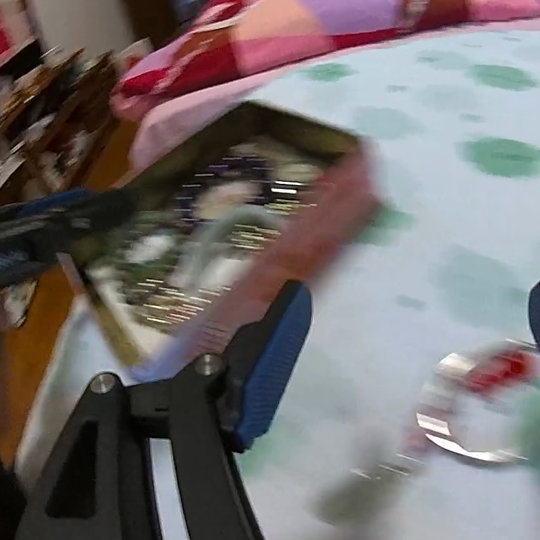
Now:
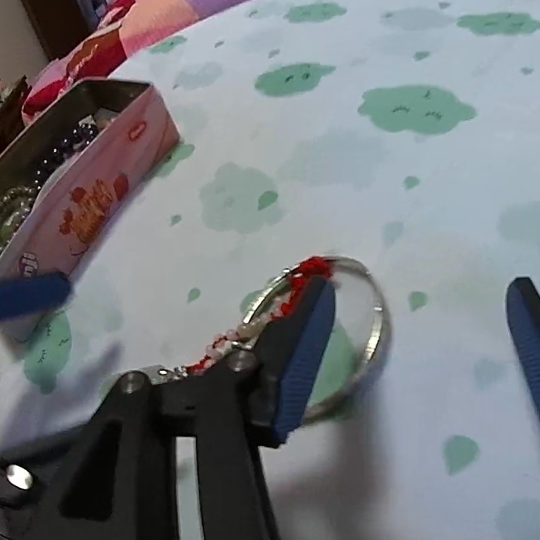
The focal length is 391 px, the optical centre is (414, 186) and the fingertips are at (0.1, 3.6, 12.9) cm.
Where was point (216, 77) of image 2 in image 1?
[406, 131]
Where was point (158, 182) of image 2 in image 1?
[375, 253]
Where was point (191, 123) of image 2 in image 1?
[397, 184]
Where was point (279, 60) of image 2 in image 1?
[480, 128]
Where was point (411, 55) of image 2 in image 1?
out of view
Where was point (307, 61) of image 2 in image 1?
[513, 138]
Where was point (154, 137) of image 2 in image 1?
[363, 199]
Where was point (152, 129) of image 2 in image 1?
[362, 190]
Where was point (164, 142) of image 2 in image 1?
[369, 204]
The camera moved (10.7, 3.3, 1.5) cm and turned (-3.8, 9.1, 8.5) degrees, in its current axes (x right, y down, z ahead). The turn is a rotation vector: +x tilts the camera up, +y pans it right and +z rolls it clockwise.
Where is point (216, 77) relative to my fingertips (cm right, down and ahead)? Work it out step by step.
Same point in image 1: (406, 131)
Lens distortion: too large to triangulate
Depth ≈ 29.3 cm
Right of the camera ≈ -16.8 cm
Down from the camera ≈ -9.3 cm
Offset = (right, down, depth) - fingertips = (-16.8, -9.3, 29.3) - (0.1, 3.6, 12.9) = (-16.9, -12.9, 16.4) cm
If I closed now, would that point be between the fingertips? no
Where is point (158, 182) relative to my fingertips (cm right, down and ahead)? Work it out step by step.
Same point in image 1: (375, 253)
Lens distortion: too large to triangulate
Depth ≈ 21.3 cm
Right of the camera ≈ -16.5 cm
Down from the camera ≈ -0.3 cm
Offset = (right, down, depth) - fingertips = (-16.5, -0.3, 21.3) - (0.1, 3.6, 12.9) = (-16.6, -3.9, 8.4) cm
If I closed now, would that point be between the fingertips? no
